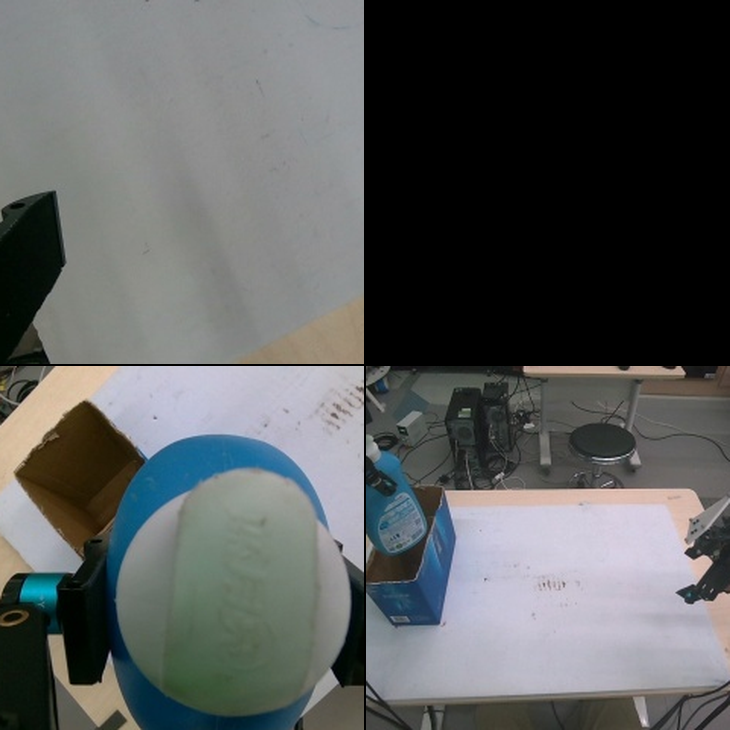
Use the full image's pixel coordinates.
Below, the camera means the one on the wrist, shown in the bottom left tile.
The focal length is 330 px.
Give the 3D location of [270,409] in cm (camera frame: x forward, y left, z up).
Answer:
(43.3, -11.6, 18.2)

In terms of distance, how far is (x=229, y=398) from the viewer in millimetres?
442

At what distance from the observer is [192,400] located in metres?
0.45

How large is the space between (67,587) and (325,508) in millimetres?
400

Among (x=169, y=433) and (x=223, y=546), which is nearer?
(x=223, y=546)

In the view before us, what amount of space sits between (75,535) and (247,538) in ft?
0.93

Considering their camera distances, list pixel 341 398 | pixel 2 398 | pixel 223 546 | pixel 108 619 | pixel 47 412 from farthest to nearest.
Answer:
pixel 2 398, pixel 47 412, pixel 341 398, pixel 108 619, pixel 223 546

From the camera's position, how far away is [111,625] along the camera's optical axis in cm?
9.0

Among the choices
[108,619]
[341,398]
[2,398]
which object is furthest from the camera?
[2,398]

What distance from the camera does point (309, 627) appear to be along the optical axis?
0.06 metres

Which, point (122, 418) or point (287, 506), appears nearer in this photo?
point (287, 506)

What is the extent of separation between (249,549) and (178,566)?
1.3cm

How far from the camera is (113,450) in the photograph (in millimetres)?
398

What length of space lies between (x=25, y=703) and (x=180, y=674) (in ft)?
0.09

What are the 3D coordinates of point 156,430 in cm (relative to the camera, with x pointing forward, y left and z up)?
(45.3, 3.6, 16.1)

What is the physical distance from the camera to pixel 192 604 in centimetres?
6.1

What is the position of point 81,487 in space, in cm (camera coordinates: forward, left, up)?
(41.5, 12.6, 7.7)

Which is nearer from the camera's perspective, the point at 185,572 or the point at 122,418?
the point at 185,572

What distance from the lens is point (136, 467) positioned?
44.8cm

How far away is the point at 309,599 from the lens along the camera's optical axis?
61 mm

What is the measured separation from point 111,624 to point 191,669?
3.4cm

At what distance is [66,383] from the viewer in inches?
19.28
